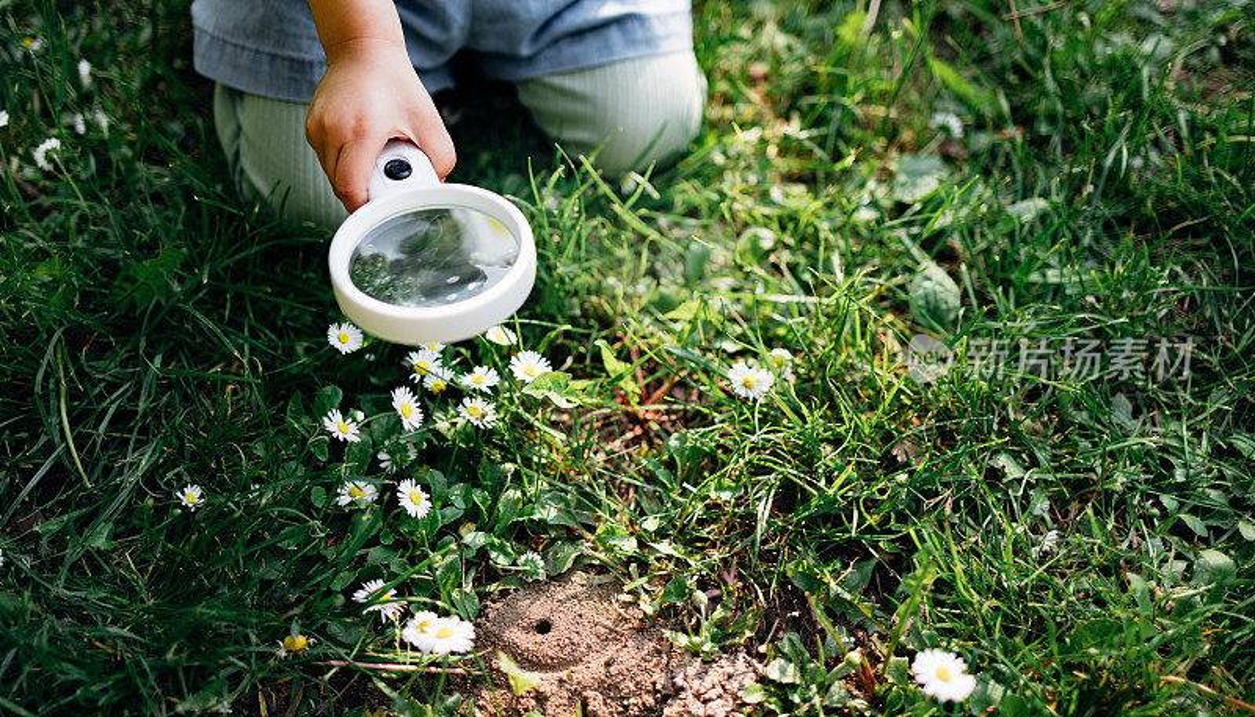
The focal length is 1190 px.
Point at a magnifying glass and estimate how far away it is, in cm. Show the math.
Pixel: (430, 254)
Endpoints: (336, 231), (534, 283)
Size in the image = √((534 − 336)² + (283 − 231)²) = 205 px
Physical size ≈ 8.7 cm
Distance from the camera = focal length × physical size ÷ size in the image = 1190 × 8.7 ÷ 205 = 50.5 cm
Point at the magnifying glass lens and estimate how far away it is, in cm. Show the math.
Pixel: (433, 256)
Endpoints: (349, 269), (518, 243)
Size in the image = √((518 − 349)² + (269 − 243)²) = 171 px
Physical size ≈ 7.4 cm
Distance from the camera = focal length × physical size ÷ size in the image = 1190 × 7.4 ÷ 171 = 51.5 cm
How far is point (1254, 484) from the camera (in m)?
0.556
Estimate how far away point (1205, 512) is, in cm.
55.4
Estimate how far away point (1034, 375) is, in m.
0.593
